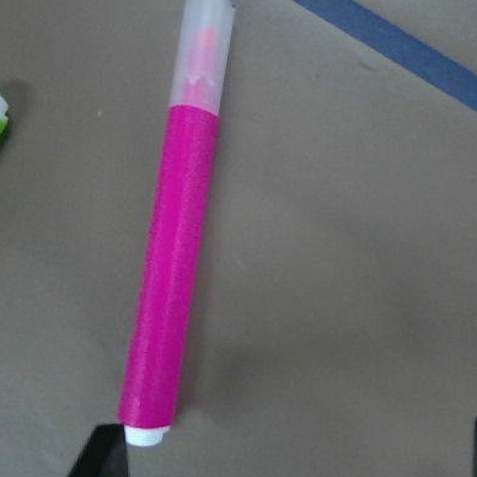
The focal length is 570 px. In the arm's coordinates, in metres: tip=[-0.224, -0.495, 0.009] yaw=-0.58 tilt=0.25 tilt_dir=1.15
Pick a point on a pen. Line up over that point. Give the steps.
Pen: at (175, 278)
Where the gripper would land: (295, 428)
Offset right in the picture ≈ -0.033 m
Offset up in the picture ≈ 0.045 m
Picture right, in the arm's axes = (cos(yaw), sin(yaw)) = (cos(-0.58), sin(-0.58)) = (0.836, -0.548)
Picture up, in the arm's axes = (-sin(yaw), cos(yaw)) = (0.548, 0.836)
Move = offset right · picture right + offset up · picture up = -0.033 · (0.836, -0.548) + 0.045 · (0.548, 0.836) = (-0.003, 0.056) m
Goal = tip + move = (-0.224, -0.495) + (-0.003, 0.056) = (-0.227, -0.439) m
Distance to move = √((-0.003)² + 0.056²) = 0.056 m
Lined up to begin with (within 0.02 m)? 0.056 ≥ 0.02, so no
